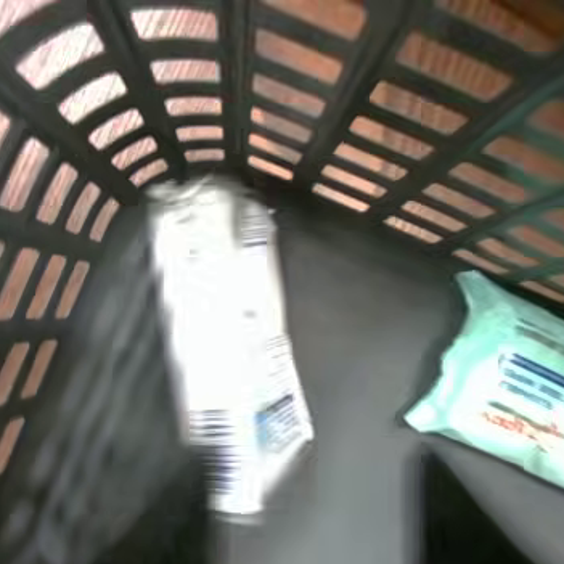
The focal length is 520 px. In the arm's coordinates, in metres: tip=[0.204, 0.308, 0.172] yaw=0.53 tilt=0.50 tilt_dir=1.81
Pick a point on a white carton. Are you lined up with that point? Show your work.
White carton: pixel (220, 347)
Where the gripper would land: (269, 372)
Offset right in the picture ≈ -0.021 m
Offset up in the picture ≈ 0.012 m
Picture right, in the arm's axes = (cos(yaw), sin(yaw)) = (cos(0.53), sin(0.53)) = (0.863, 0.506)
Picture up, in the arm's axes = (-sin(yaw), cos(yaw)) = (-0.506, 0.863)
Move = offset right × picture right + offset up × picture up = -0.021 × (0.863, 0.506) + 0.012 × (-0.506, 0.863) = (-0.024, 0.000) m
Goal = tip + move = (0.204, 0.308) + (-0.024, 0.000) = (0.180, 0.308) m
Distance to move = √((-0.024)² + 0.000²) = 0.024 m
Lined up (within 0.02 m)? 0.024 ≥ 0.02, so no
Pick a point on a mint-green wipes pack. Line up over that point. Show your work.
Mint-green wipes pack: pixel (547, 394)
Where the gripper would land: (269, 372)
Offset right in the picture ≈ 0.128 m
Offset up in the picture ≈ -0.011 m
Picture right, in the arm's axes = (cos(yaw), sin(yaw)) = (cos(0.53), sin(0.53)) = (0.863, 0.506)
Picture up, in the arm's axes = (-sin(yaw), cos(yaw)) = (-0.506, 0.863)
Move = offset right × picture right + offset up × picture up = 0.128 × (0.863, 0.506) + (-0.011) × (-0.506, 0.863) = (0.116, 0.055) m
Goal = tip + move = (0.204, 0.308) + (0.116, 0.055) = (0.320, 0.363) m
Distance to move = √(0.116² + 0.055²) = 0.128 m
Already lined up (within 0.02 m)? 0.128 ≥ 0.02, so no
